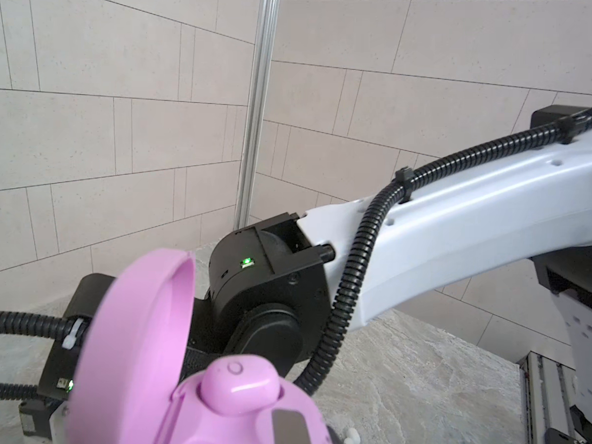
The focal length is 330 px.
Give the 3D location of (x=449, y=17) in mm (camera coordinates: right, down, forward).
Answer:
(266, -342, 676)

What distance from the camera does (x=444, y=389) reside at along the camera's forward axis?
1.853 feet

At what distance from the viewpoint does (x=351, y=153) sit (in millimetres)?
809

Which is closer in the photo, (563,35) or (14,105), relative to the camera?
(14,105)

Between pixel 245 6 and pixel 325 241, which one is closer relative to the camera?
pixel 325 241

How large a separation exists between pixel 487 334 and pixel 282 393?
798mm

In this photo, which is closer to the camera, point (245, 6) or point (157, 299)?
point (157, 299)

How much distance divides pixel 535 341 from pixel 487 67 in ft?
1.62

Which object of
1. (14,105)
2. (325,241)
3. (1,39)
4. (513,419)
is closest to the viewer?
(325,241)

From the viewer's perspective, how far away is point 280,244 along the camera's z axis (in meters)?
0.20

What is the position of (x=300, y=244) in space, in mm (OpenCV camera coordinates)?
(1, 13, 200)

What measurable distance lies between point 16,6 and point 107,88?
153mm

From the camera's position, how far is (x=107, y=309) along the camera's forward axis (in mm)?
65

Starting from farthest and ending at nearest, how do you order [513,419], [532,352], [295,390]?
[532,352] > [513,419] > [295,390]

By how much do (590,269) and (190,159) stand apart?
699 millimetres

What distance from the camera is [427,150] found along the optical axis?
2.415 feet

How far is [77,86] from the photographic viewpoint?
19.77 inches

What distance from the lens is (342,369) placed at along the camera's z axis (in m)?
0.54

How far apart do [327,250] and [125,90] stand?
0.56 m

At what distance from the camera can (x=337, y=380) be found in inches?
20.35

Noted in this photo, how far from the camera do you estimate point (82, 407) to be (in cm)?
5.6

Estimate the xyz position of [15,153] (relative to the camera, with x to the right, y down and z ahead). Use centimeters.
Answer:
(-42.2, -9.9, 44.8)

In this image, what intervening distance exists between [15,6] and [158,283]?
1.808ft
